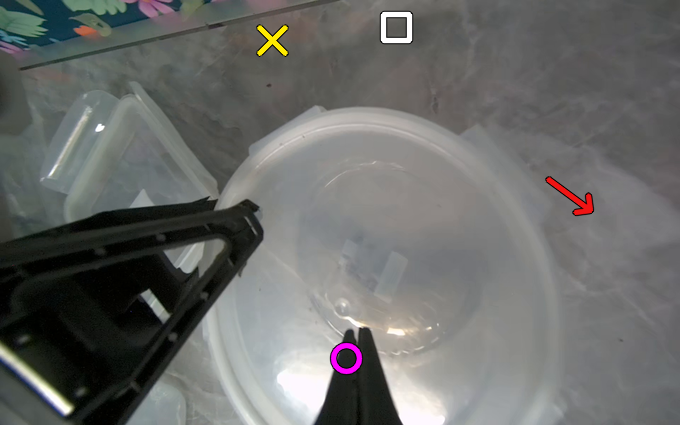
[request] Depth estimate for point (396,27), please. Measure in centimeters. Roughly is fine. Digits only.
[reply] 18
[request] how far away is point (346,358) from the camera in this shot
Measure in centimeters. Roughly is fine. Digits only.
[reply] 8
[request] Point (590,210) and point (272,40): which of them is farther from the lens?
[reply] point (272,40)
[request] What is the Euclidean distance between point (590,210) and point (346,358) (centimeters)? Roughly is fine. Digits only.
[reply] 17
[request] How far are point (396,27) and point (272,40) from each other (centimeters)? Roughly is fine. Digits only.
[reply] 11
